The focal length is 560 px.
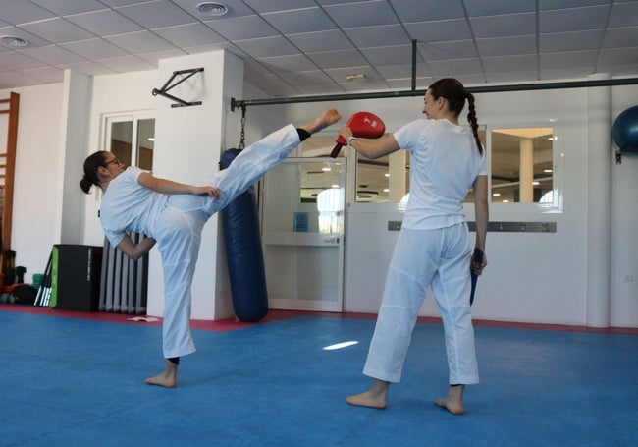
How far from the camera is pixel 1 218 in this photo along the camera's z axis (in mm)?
7840

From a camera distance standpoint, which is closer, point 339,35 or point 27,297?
point 339,35

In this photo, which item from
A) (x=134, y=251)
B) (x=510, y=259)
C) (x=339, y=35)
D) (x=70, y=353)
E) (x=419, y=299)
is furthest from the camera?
(x=510, y=259)

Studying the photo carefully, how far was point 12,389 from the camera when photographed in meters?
2.89

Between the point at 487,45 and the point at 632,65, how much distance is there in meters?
1.78

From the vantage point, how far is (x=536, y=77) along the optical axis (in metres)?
6.68

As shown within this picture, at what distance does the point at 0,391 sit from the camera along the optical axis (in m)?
2.86

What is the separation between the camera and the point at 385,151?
2.68 meters

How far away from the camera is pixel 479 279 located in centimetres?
671

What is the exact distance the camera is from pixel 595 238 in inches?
245

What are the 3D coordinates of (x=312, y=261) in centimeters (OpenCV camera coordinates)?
(-8, 51, 741)

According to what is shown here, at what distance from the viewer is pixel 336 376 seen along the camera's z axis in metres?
3.36

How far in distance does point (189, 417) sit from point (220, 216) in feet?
12.2

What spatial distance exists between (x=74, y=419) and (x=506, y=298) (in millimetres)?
5283

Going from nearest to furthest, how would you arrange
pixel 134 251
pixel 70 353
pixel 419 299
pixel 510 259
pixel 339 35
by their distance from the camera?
pixel 419 299
pixel 134 251
pixel 70 353
pixel 339 35
pixel 510 259

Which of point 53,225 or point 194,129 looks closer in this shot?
point 194,129

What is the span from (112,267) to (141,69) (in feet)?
8.13

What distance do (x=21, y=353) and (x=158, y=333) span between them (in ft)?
4.06

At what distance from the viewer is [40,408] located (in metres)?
2.57

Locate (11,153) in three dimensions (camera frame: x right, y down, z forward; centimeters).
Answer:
(-423, -96, 770)

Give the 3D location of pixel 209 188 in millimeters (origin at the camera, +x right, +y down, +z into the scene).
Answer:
(-575, -186, 2945)

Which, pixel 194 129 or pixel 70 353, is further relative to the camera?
pixel 194 129

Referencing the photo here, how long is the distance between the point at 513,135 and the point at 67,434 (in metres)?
6.00
